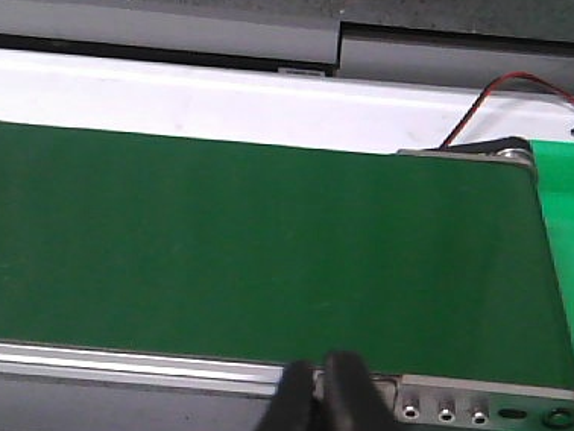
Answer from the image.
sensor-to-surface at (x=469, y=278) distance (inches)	13.0
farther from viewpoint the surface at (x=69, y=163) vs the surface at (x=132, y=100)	surface at (x=132, y=100)
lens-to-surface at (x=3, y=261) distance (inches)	13.3
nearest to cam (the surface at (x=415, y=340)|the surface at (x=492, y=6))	surface at (x=415, y=340)
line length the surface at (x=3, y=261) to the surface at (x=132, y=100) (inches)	8.4
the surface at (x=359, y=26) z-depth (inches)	20.5
